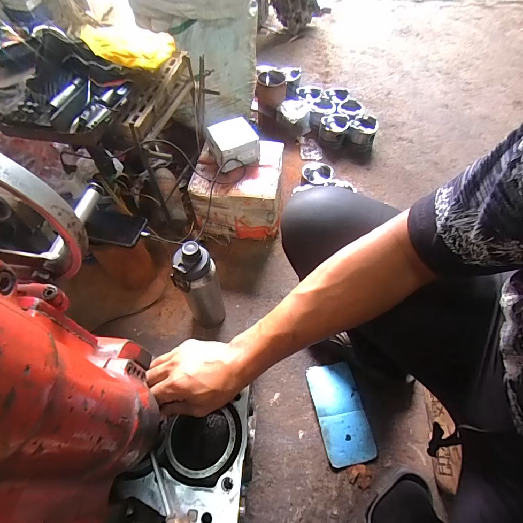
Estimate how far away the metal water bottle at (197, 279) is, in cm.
65.8
